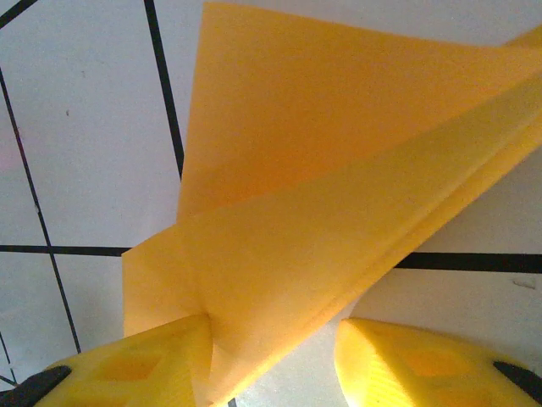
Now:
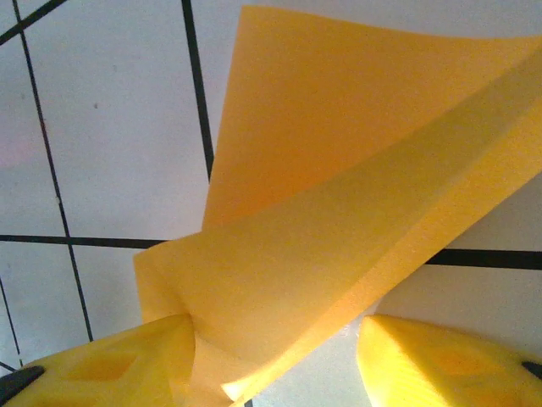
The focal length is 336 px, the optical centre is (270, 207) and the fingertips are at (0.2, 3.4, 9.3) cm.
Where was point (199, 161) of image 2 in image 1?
[171, 165]
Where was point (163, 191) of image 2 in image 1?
[138, 197]
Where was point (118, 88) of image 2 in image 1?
[88, 94]
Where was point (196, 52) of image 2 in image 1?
[161, 54]
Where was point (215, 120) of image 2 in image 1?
[184, 124]
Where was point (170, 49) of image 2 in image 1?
[136, 52]
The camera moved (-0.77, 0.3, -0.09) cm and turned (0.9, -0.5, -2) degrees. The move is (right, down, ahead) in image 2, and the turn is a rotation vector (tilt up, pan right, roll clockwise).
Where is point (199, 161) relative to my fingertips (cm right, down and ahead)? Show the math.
Match in image 1: (171, 165)
Lens distortion: small
Corrected for the turn = (171, 165) rotated by (-0.9, 0.5, 2) degrees = (176, 167)
Disparity in x = 176 - 199 = -23 px
Pixels from centre = 176 - 270 = -94 px
Depth = (focal length * move right - pixels from centre * move ahead) / disparity = (336 * (-0.77) - (-94) * (-0.09)) / (-23) = (-258.72 - 8.46) / (-23) = -267.18 / (-23) = 11.6 cm
Right of the camera = (x - centre x) * depth / focal length = (199 - 270) * 11.6 / 336 = -2.5 cm
Down from the camera = (y - centre y) * depth / focal length = (161 - 207) * 11.6 / 336 = -1.6 cm
Offset = (right, down, depth) - fingertips = (-2.5, -1.6, 11.6) - (0.2, 3.4, 9.3) = (-2.7, -5.0, 2.3) cm
Is that point where the fingertips would close? no
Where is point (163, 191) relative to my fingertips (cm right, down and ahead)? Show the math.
Match in image 1: (138, 197)
Lens distortion: small
Corrected for the turn = (138, 197) rotated by (-0.9, 0.5, 2) degrees = (142, 198)
Disparity in x = 142 - 163 = -21 px
Pixels from centre = 142 - 270 = -128 px
Depth = (focal length * move right - pixels from centre * move ahead) / disparity = (336 * (-0.77) - (-128) * (-0.09)) / (-21) = (-258.72 - 11.52) / (-21) = -270.24 / (-21) = 12.9 cm
Right of the camera = (x - centre x) * depth / focal length = (163 - 270) * 12.9 / 336 = -4.1 cm
Down from the camera = (y - centre y) * depth / focal length = (191 - 207) * 12.9 / 336 = -0.6 cm
Offset = (right, down, depth) - fingertips = (-4.1, -0.6, 12.9) - (0.2, 3.4, 9.3) = (-4.3, -4.0, 3.6) cm
Is that point where the fingertips would close? no
